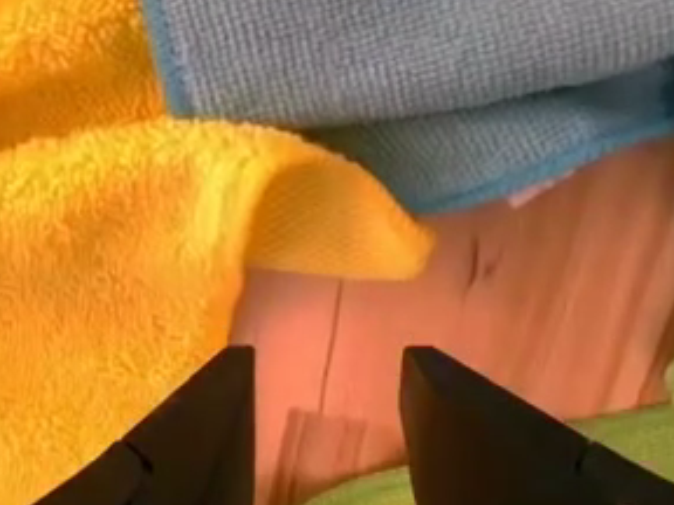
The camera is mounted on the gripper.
Comparing how far pixel 193,169 and pixel 644,412 are from the camera, the farther is pixel 644,412.
The 3D distance between pixel 644,412 and pixel 193,169 comes to 5.3 in.
The camera sees pixel 148,333 at a depth of 7.7 in.
